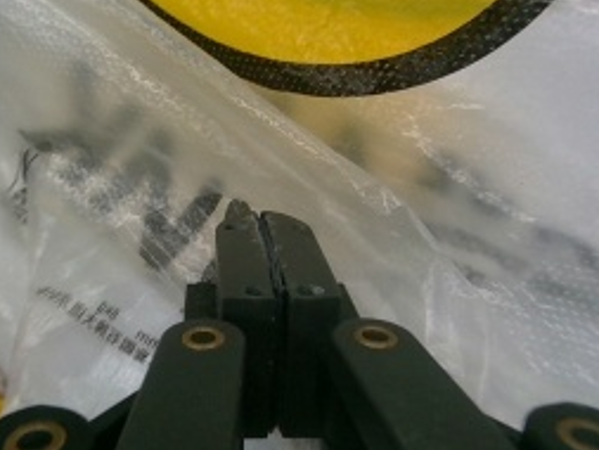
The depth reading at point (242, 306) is 7.4 centimetres.
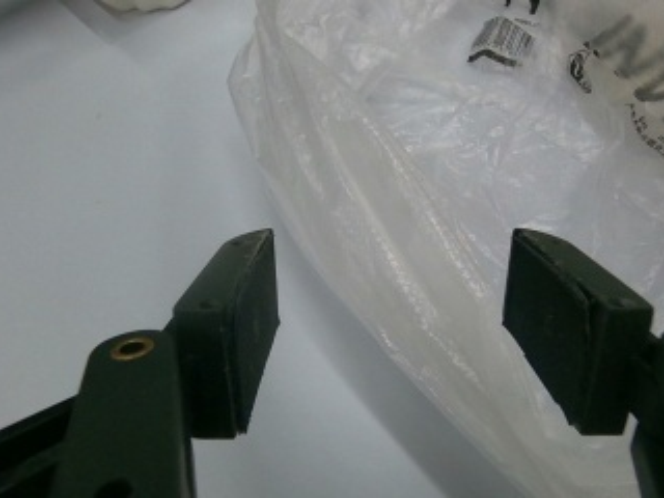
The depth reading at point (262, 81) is 18.7 centimetres.
